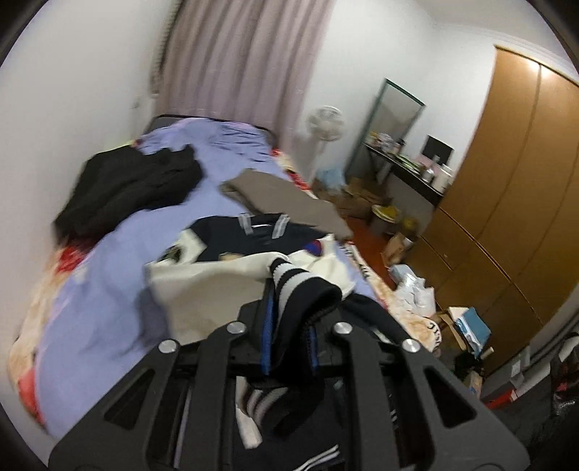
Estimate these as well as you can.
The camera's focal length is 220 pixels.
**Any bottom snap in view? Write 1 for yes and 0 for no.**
0

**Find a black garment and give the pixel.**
(134, 185)

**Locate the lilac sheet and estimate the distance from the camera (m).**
(119, 253), 0.4 m

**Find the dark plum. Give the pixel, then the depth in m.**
can't see any dark plum

